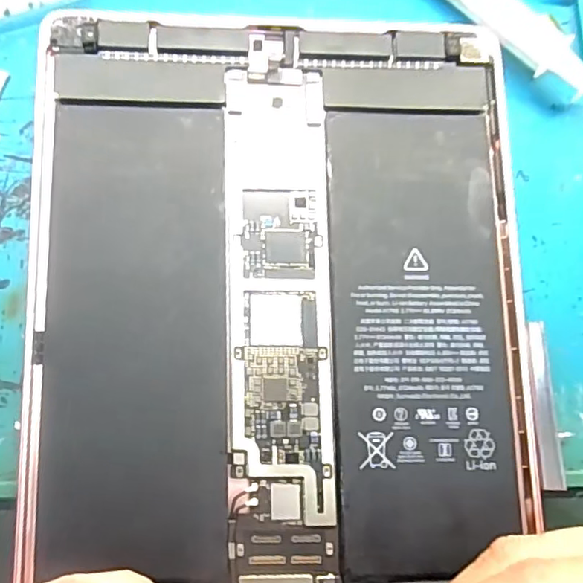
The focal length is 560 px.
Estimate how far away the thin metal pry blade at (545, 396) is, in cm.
19.2
